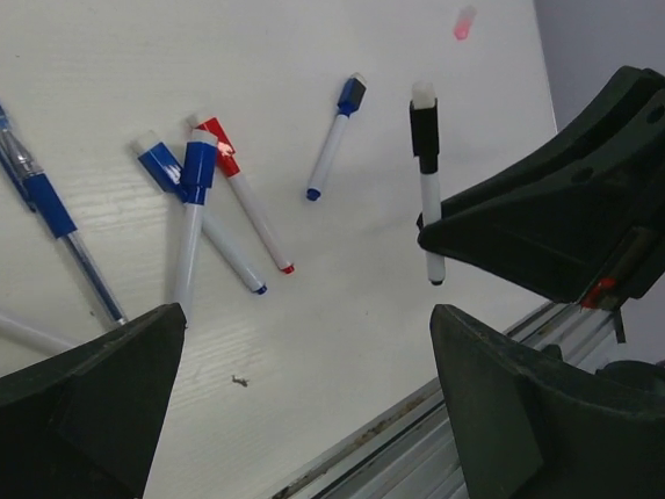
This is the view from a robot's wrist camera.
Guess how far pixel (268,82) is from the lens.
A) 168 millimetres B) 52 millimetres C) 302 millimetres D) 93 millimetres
C)
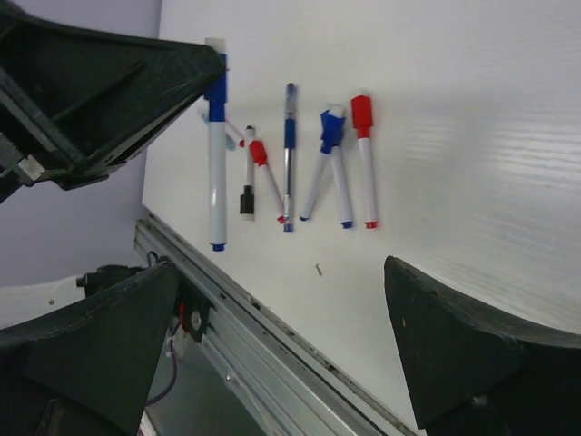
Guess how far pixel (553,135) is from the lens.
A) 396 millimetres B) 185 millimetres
B)
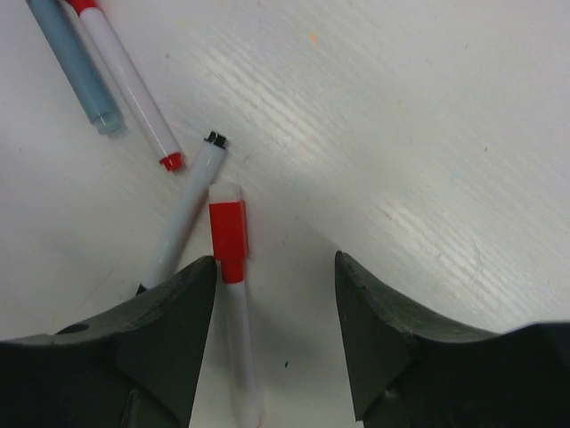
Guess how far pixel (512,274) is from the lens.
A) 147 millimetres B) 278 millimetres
A)
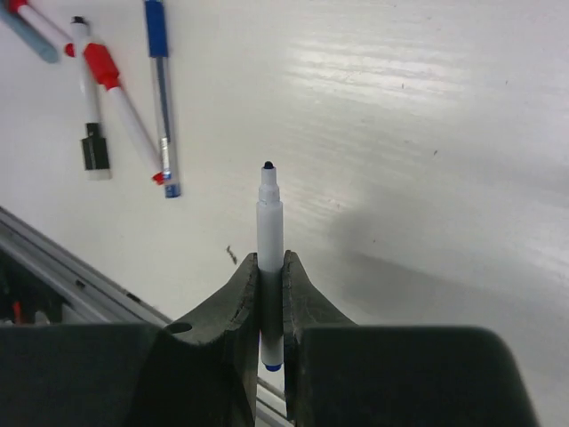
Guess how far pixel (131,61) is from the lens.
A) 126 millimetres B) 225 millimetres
B)
